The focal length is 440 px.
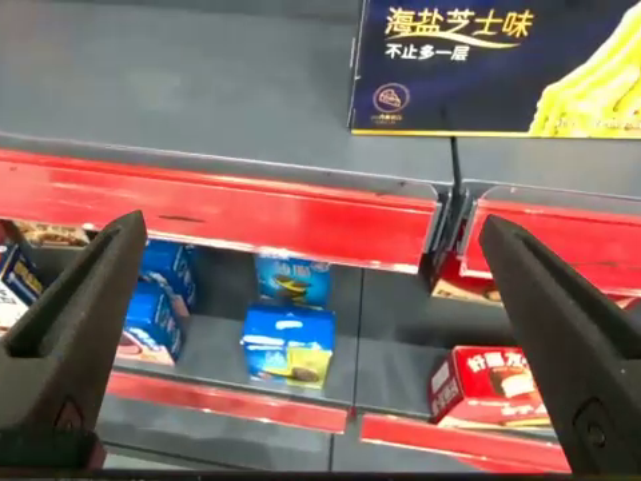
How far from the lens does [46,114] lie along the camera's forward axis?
0.230 meters

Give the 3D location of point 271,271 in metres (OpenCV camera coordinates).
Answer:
(-0.063, 0.039, 0.547)

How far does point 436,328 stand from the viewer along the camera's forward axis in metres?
0.606

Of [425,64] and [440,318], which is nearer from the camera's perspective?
[425,64]

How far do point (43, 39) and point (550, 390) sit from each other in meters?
0.331

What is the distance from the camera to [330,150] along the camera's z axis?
0.738 ft

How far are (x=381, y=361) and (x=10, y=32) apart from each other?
51.3 cm

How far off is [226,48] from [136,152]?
99 mm

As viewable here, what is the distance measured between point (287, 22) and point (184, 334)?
416mm

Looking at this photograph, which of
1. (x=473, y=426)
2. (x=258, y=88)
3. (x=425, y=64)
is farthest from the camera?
(x=473, y=426)

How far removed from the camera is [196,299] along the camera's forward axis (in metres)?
0.595

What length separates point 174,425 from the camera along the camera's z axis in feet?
2.231

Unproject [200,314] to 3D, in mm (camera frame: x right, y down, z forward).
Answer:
(-164, 101, 585)

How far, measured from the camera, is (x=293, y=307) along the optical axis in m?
0.475

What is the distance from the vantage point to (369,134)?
0.762 ft

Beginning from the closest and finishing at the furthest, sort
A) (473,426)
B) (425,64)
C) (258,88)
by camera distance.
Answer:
(425,64) < (258,88) < (473,426)

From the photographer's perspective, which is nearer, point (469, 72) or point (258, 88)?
point (469, 72)

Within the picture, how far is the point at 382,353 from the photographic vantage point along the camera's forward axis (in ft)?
1.922

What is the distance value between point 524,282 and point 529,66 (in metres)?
0.139

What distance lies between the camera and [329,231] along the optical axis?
223 mm

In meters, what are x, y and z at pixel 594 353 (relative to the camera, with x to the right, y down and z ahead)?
(0.049, 0.020, 0.083)

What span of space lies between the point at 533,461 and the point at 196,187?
53.8cm
